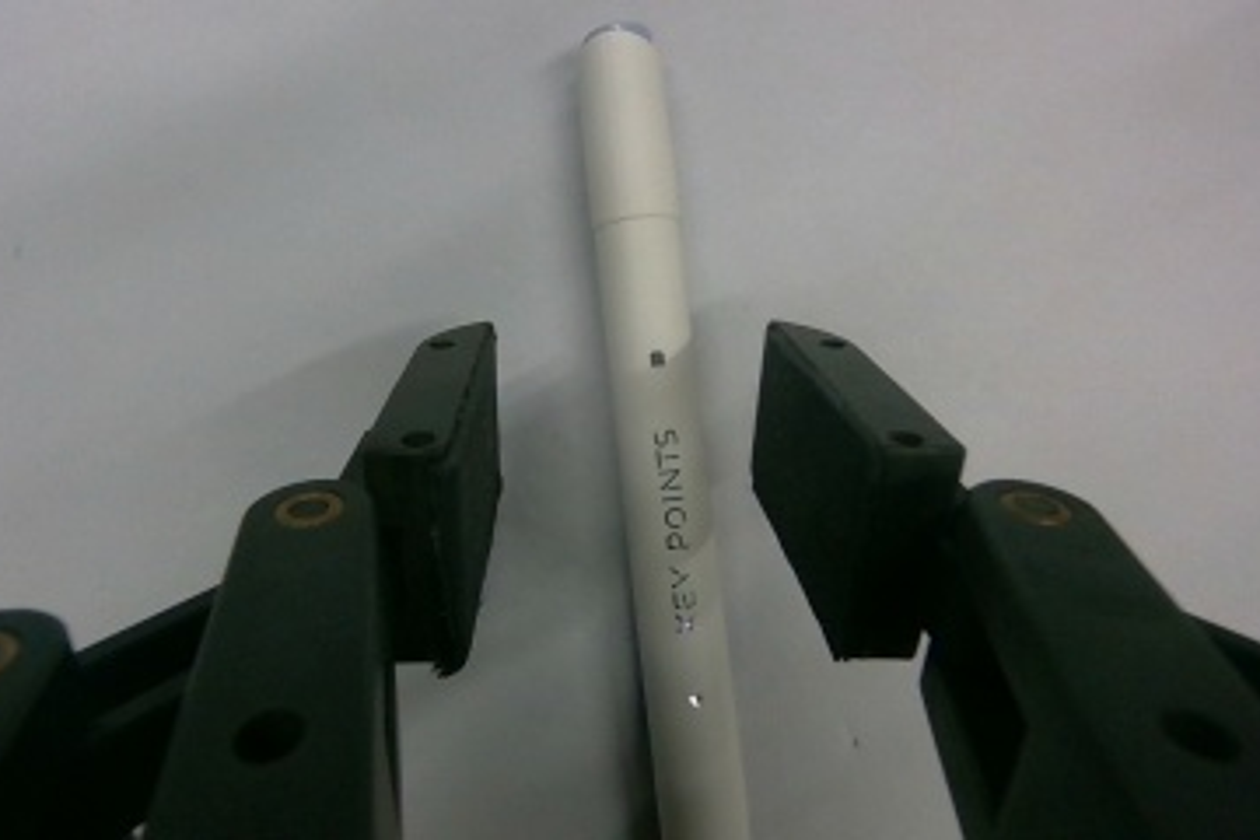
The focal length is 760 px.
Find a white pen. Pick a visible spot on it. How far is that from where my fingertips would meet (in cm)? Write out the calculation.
Where the fingertips would meet: at (611, 387), depth ≈ 10.8 cm
White pen: at (659, 435), depth ≈ 11.0 cm
Ahead = object depth − fingertip depth = 11.0 − 10.8 = 0.2 cm
Right of the fingertips ≈ 0.7 cm
Down from the fingertips ≈ 0.7 cm
Total distance = √(ahead² + right² + down²) = √(0.2² + 0.7² + 0.7²) = 1.0 cm
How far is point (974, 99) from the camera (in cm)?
12.3
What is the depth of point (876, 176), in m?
0.122
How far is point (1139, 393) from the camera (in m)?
0.124
